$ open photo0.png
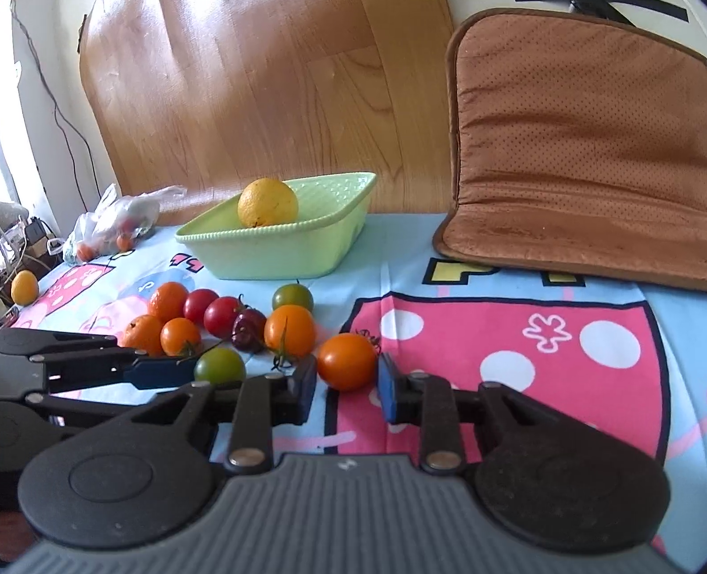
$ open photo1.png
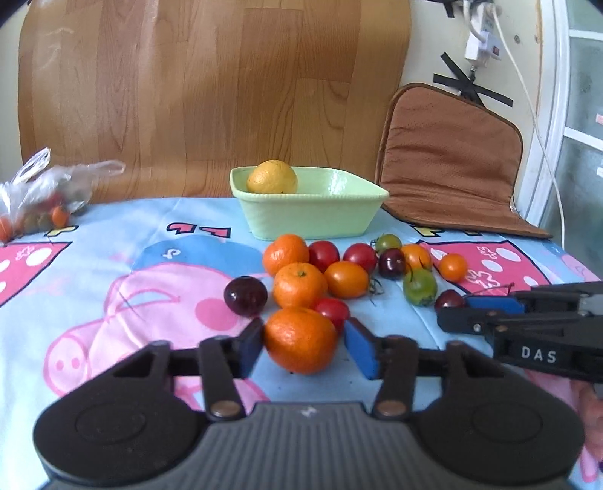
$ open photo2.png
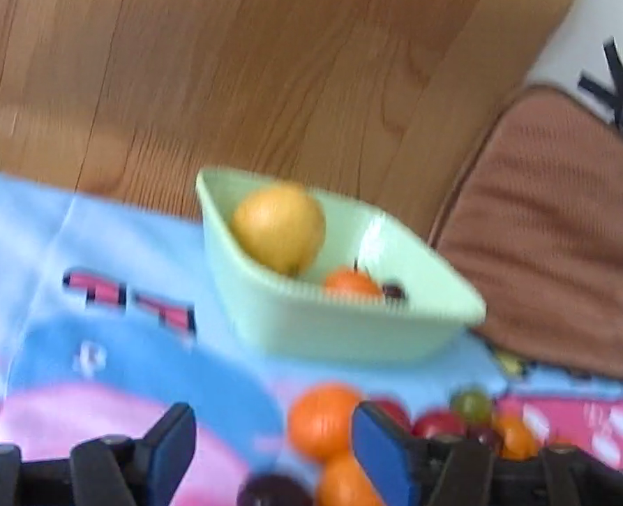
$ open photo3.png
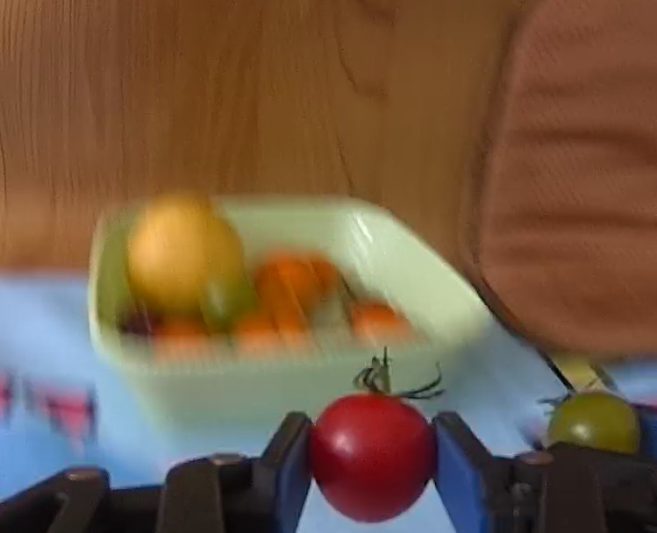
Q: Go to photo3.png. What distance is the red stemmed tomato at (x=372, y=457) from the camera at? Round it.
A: about 14 centimeters
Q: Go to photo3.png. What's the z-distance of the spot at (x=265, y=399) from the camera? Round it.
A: about 26 centimeters
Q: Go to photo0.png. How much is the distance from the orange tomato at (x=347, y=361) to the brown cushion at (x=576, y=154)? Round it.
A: about 32 centimeters
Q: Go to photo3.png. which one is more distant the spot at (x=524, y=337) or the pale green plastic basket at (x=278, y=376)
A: the spot at (x=524, y=337)
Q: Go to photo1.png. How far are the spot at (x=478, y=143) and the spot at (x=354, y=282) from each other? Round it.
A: about 47 centimeters
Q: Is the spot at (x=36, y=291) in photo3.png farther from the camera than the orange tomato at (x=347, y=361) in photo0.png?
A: yes
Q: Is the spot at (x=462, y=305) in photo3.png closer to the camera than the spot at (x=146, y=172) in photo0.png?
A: yes
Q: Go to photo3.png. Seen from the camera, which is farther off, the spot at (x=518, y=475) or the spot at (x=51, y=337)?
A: the spot at (x=51, y=337)
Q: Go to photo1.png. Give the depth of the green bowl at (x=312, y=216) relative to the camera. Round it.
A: about 28 centimeters
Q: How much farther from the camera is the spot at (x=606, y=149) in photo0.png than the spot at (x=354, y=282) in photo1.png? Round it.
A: 4 centimeters
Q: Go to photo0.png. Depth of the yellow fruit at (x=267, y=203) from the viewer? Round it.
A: about 32 centimeters
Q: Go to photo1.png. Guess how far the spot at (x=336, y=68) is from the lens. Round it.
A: about 37 centimeters
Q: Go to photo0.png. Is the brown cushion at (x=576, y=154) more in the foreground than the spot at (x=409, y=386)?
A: no
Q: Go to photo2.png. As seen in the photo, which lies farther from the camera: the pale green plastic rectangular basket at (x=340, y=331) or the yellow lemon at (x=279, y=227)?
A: the yellow lemon
